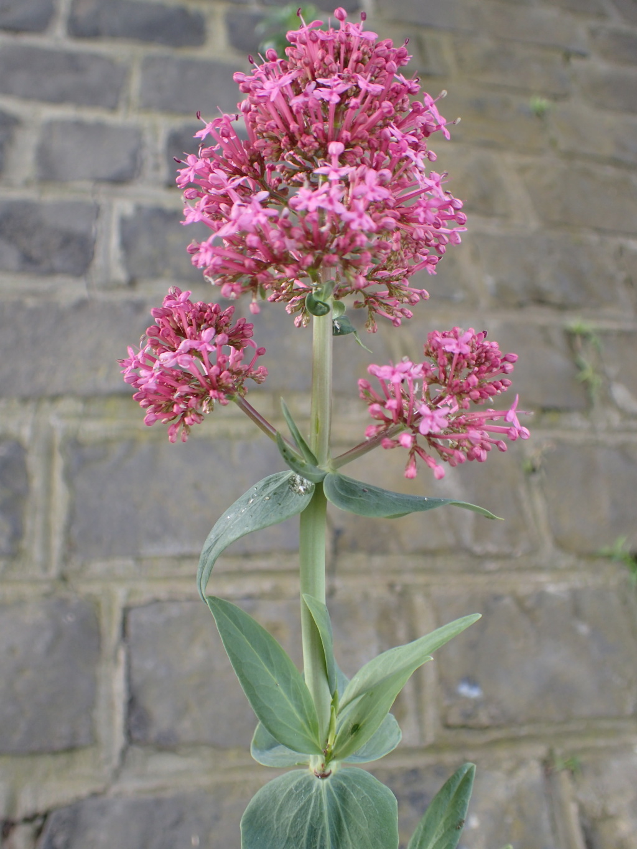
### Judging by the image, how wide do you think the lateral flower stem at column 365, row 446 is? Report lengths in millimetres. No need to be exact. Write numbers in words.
three millimetres

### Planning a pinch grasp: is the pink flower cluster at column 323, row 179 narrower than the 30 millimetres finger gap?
no

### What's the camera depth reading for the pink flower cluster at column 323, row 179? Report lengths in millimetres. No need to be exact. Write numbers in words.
two hundred five millimetres

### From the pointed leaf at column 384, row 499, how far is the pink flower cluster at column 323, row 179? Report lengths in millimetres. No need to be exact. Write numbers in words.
seventy-nine millimetres

